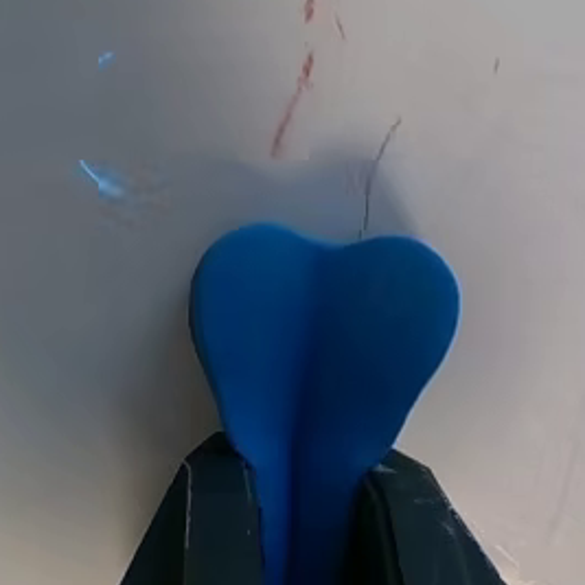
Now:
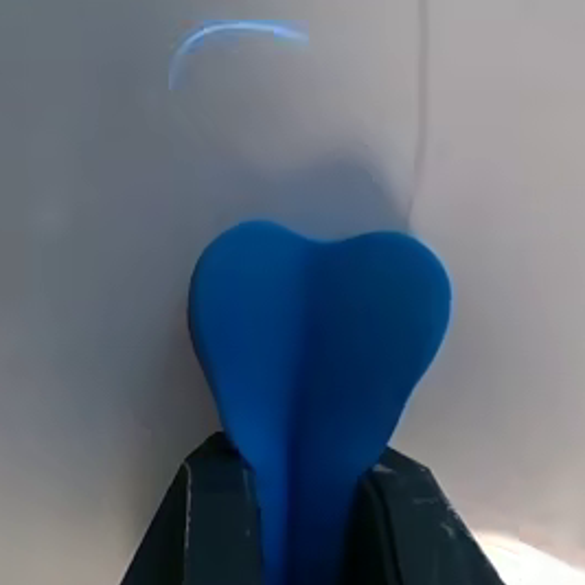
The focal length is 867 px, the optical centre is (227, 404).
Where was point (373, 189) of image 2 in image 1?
hidden
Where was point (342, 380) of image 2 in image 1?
moved
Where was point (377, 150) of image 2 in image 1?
hidden
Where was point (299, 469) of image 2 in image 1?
moved
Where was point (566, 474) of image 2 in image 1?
out of view
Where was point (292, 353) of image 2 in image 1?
moved
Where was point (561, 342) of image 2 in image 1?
hidden
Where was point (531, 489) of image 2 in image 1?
out of view
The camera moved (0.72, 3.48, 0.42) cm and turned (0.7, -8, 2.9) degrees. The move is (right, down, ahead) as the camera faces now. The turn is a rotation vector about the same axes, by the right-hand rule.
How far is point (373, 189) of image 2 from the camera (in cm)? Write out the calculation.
Same point in image 1: hidden, so can't triangulate
Depth by eye ≈ 14.0 cm
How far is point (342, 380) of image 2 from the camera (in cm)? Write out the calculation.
Same point in image 1: it moved, so can't triangulate
Depth by eye ≈ 11.3 cm
